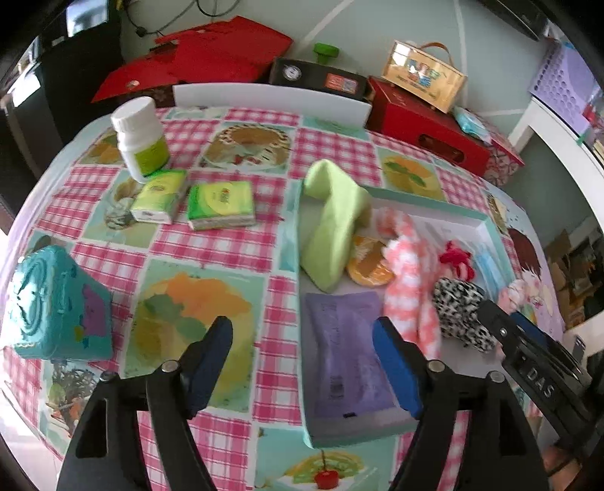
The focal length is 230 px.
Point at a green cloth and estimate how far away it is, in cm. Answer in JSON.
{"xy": [325, 253], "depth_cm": 19.4}
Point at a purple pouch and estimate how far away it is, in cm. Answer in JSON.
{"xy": [353, 380], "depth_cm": 15.0}
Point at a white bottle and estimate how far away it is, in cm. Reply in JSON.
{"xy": [141, 140], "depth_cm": 18.0}
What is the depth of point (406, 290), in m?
0.161
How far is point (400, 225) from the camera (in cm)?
20.3
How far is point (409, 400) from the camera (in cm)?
6.4
